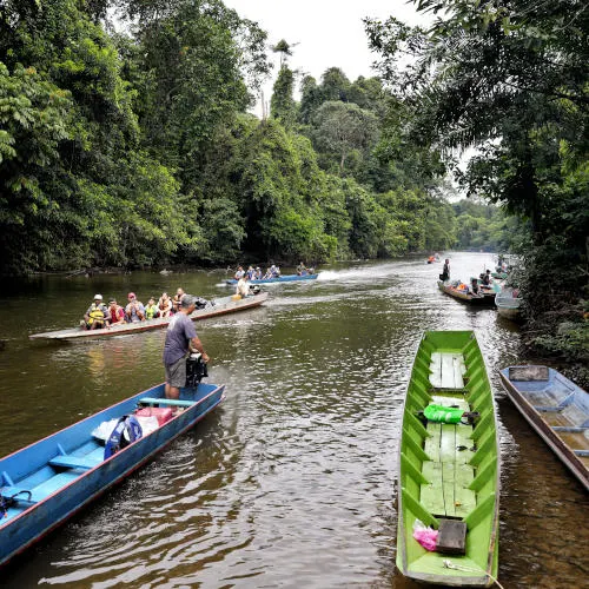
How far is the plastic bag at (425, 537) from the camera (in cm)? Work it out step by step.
Edges: (415, 520), (435, 551)
True size ≈ 32.8 cm
Size in the image = √((435 - 415)² + (551 - 520)²) = 37 px
Focal length ≈ 530 px
Distance from the camera = focal length × true size / size in the image = 530 × 32.8 / 37 = 469.8 cm
